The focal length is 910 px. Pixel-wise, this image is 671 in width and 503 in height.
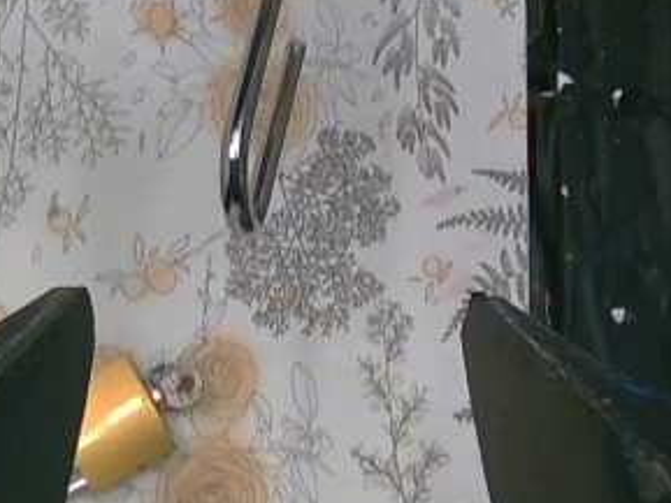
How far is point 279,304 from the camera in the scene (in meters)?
0.34

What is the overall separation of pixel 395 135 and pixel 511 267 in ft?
0.22

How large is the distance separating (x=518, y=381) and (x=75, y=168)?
0.25 meters

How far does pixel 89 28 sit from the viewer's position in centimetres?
34.6

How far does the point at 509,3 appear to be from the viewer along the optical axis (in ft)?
1.25

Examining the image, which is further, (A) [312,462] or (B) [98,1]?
(B) [98,1]

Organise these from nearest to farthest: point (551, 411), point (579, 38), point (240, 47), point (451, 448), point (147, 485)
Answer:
point (551, 411) → point (147, 485) → point (451, 448) → point (240, 47) → point (579, 38)

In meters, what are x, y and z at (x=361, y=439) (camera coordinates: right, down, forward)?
(0.009, 0.067, 0.329)

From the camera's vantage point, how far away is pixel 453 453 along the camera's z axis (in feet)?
1.09

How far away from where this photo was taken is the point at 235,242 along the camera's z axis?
13.27 inches

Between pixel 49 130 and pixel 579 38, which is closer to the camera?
pixel 49 130

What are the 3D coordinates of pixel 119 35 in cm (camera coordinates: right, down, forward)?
(-8.4, -8.4, 34.7)

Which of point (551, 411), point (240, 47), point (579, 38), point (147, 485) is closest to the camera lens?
point (551, 411)

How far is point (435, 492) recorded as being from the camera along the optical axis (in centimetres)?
33.0

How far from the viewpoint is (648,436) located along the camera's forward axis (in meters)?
0.09

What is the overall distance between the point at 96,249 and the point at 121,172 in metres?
0.03

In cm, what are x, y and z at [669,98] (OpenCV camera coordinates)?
(14.0, -6.5, 38.6)

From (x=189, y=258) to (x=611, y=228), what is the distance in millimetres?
168

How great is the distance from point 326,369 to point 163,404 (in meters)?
0.06

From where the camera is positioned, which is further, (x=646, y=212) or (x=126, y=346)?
(x=646, y=212)

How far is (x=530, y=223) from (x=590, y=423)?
0.28m

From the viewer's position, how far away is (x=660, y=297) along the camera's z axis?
0.36 metres

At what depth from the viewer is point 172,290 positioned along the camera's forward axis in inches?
12.96
